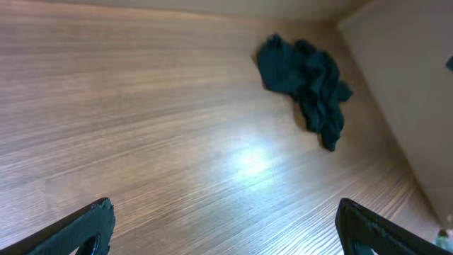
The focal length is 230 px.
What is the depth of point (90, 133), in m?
0.34
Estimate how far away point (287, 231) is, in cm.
44.5
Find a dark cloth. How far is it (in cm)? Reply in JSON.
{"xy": [298, 68], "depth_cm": 58.0}
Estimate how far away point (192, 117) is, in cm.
42.8
